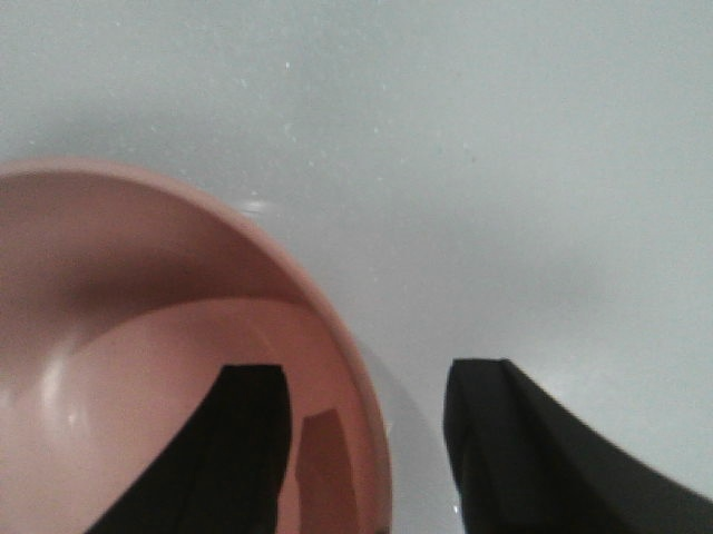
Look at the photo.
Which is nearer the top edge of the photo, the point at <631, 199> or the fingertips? The point at <631, 199>
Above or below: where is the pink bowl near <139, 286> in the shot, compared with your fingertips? Above
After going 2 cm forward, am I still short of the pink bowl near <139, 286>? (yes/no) Yes
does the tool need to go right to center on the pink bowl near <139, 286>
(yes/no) No
